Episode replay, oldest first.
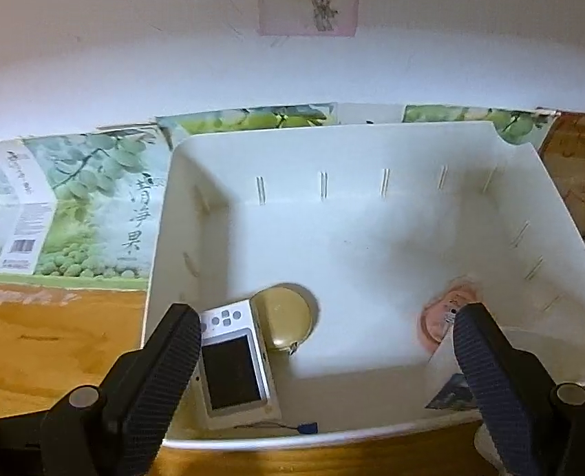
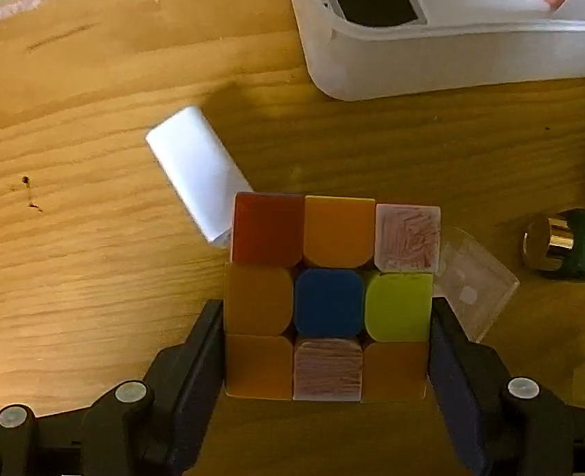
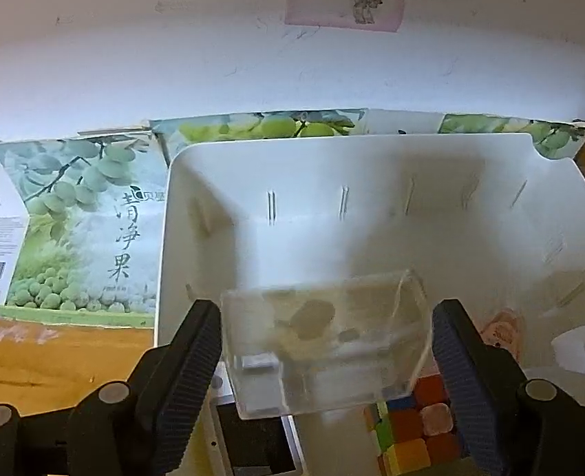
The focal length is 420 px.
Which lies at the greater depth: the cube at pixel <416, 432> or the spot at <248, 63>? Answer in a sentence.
The spot at <248, 63> is the farther one.

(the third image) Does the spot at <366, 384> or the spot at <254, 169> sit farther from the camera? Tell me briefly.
Looks like the spot at <254, 169>.

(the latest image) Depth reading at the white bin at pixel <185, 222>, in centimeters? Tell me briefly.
About 28.9 cm from the camera.

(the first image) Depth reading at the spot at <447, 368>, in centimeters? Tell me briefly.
Maybe 23.9 cm.

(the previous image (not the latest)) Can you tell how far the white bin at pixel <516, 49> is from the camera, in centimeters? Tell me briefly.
16.3 cm or so.

